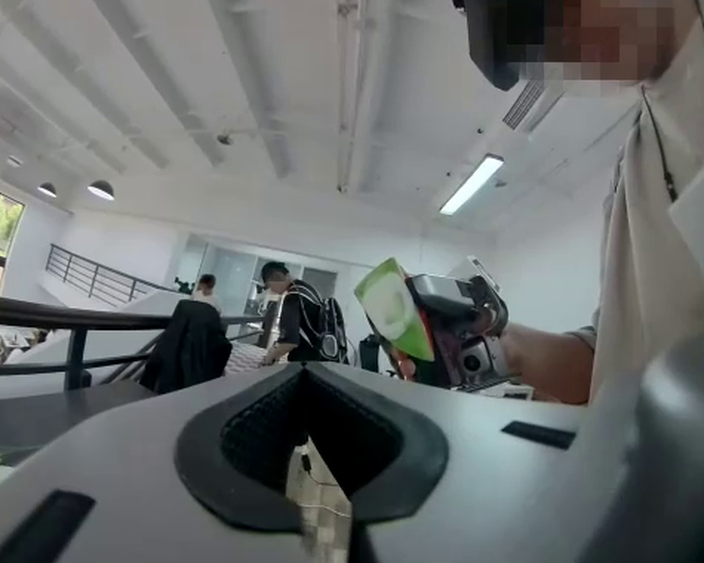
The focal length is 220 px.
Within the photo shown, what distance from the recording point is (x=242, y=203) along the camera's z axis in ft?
11.15

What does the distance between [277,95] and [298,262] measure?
2606mm

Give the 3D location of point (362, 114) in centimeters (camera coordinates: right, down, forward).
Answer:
(18.7, -187.7, 216.0)

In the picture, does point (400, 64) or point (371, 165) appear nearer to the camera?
point (400, 64)

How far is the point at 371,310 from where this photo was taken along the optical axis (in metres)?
0.22

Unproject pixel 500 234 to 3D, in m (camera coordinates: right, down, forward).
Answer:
(2.892, -0.824, 4.035)

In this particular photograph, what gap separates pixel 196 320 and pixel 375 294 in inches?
42.29

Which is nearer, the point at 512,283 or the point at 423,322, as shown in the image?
the point at 423,322

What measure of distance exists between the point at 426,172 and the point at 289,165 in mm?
2076

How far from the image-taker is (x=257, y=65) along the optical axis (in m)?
1.52

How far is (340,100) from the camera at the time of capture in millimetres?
1984

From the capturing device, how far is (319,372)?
103 mm

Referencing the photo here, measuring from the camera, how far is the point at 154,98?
153.9 cm

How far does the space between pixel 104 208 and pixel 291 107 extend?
177.80 inches

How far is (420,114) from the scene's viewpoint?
2.10 metres

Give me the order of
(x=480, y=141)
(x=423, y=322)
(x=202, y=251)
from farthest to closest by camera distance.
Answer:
(x=202, y=251) > (x=480, y=141) > (x=423, y=322)

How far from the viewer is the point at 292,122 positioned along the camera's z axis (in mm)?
2305

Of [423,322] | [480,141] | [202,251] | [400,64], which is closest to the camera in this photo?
[423,322]

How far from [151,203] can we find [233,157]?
2.00 meters

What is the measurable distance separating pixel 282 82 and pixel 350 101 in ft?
2.54

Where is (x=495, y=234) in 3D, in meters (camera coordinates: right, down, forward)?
(2.891, -0.853, 4.181)

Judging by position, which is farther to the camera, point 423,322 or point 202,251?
point 202,251

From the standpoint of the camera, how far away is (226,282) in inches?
140.86
